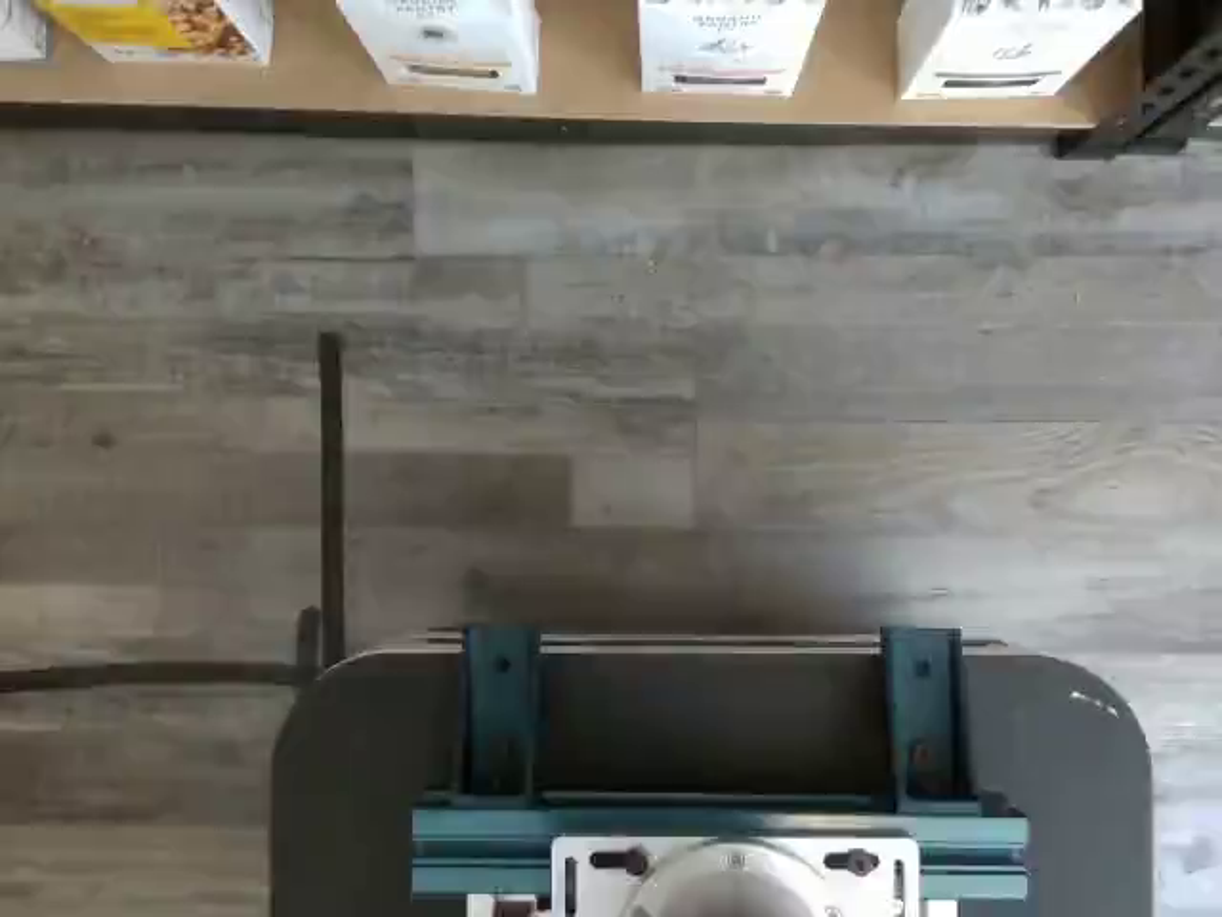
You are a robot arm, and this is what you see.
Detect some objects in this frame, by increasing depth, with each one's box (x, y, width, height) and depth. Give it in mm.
white cardboard box: [897, 0, 245, 99], 806 mm
white cardboard box: [638, 0, 187, 97], 815 mm
white cardboard box: [338, 0, 200, 94], 830 mm

